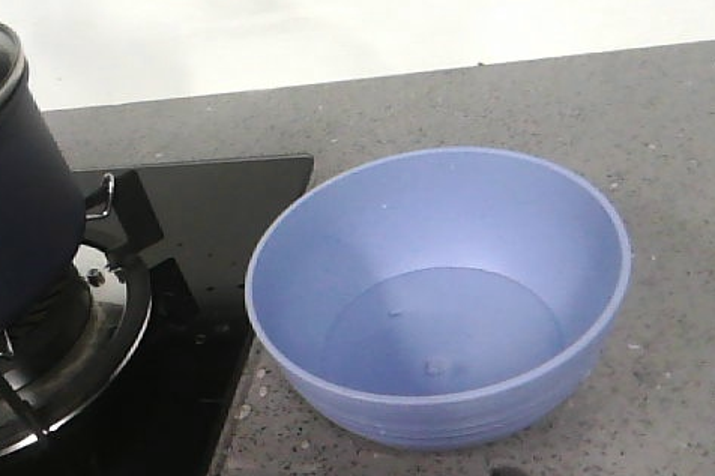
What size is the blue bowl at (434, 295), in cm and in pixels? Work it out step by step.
Actual size: about 13.8 cm
Edges: (247, 298), (622, 298)
Size in the image = 622 - 247 = 375 px
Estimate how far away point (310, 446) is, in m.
0.33
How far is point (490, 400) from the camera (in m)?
0.24
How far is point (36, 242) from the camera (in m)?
0.33
